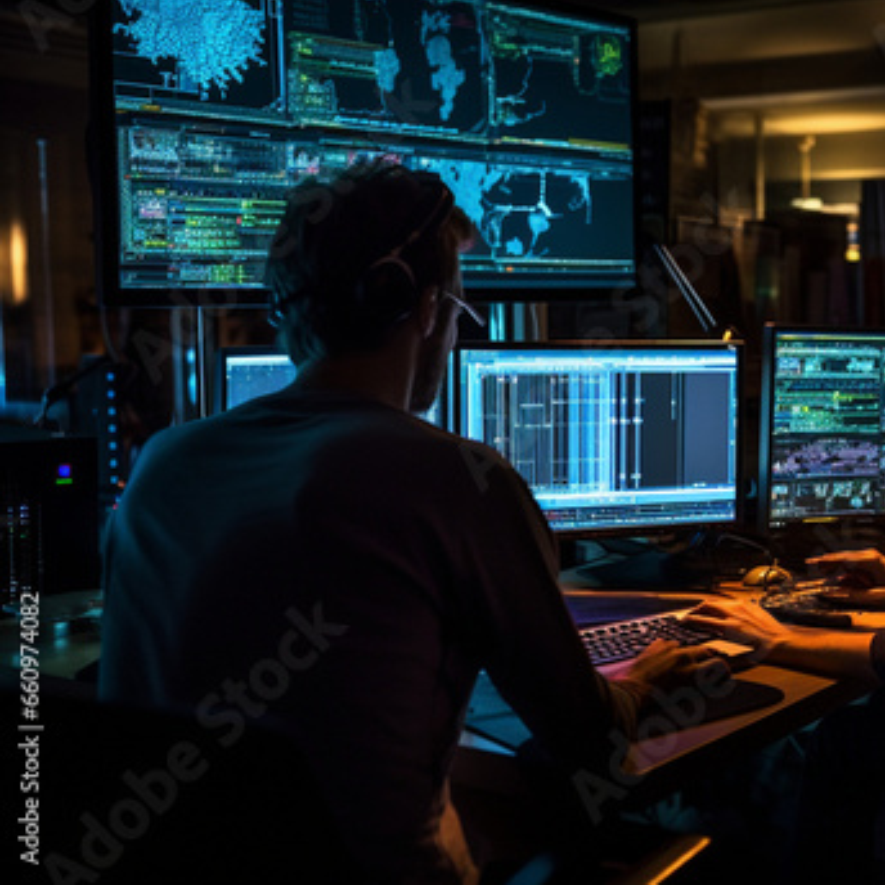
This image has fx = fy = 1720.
The distance between the lens and the black keyboard at pixel (639, 636) is 10 feet.
